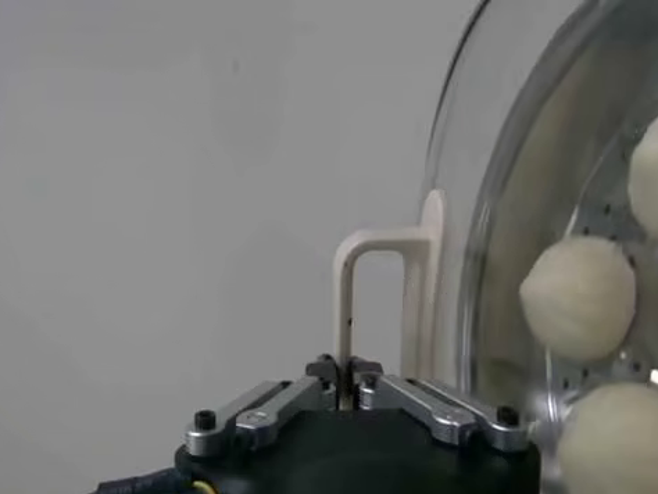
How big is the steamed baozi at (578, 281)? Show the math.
Physical size ≈ 8.1 cm
Edges: (578, 236), (578, 361)
Size in pixels = 361 - 236 = 125 px
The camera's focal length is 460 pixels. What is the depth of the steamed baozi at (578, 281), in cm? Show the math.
Distance from the camera = focal length · physical size / size in pixels = 460 · 8.1 / 125 = 29.8 cm
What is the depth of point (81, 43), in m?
0.53
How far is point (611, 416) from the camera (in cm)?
24.7
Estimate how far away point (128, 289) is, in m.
0.58
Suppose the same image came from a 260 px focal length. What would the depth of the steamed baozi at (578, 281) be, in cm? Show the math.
Distance from the camera = focal length · physical size / size in pixels = 260 · 8.1 / 125 = 16.8 cm
